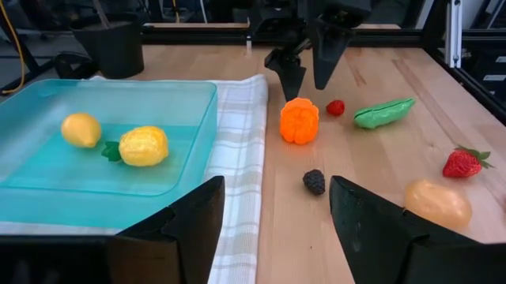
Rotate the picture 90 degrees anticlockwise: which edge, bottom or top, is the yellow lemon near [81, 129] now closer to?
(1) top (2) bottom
(2)
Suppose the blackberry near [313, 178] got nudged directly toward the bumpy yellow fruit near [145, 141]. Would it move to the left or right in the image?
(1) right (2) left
(2)
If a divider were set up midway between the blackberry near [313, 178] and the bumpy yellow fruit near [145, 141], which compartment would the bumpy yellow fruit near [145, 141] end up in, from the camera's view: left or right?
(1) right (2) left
(2)
